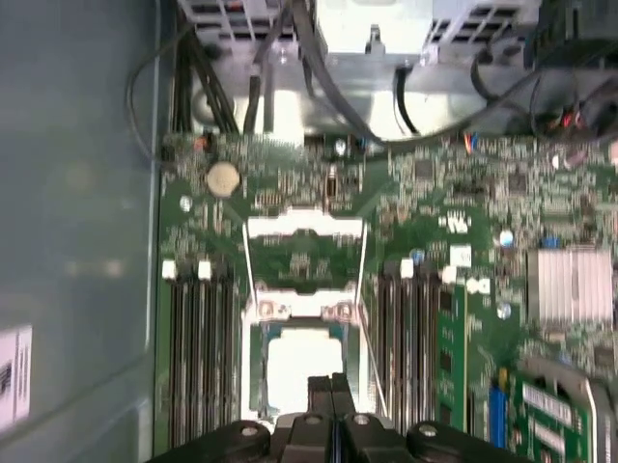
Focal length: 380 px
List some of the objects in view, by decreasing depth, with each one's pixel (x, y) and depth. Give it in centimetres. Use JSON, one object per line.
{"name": "black cable", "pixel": [484, 55], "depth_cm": 25.4}
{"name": "black cable", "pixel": [255, 82], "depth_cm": 25.3}
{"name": "black cable", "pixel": [217, 99], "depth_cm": 25.0}
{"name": "black cable", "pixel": [402, 74], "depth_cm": 24.6}
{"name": "green expansion card", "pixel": [474, 292], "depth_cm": 23.2}
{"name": "black cable", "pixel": [536, 132], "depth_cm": 23.1}
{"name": "black ram slot", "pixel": [201, 301], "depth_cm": 23.0}
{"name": "black ram slot", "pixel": [227, 330], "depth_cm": 23.0}
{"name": "black ram slot", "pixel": [194, 330], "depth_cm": 22.9}
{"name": "black ram slot", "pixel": [175, 287], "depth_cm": 22.8}
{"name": "black ram slot", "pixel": [210, 340], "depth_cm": 22.8}
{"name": "black ram slot", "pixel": [381, 344], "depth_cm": 22.7}
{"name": "black ram slot", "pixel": [400, 381], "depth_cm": 22.7}
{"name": "black ram slot", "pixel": [470, 397], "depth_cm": 22.4}
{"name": "silver heat sink", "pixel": [574, 285], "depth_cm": 22.4}
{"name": "black cable", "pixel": [170, 44], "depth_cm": 21.8}
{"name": "black cable", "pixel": [305, 34], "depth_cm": 17.0}

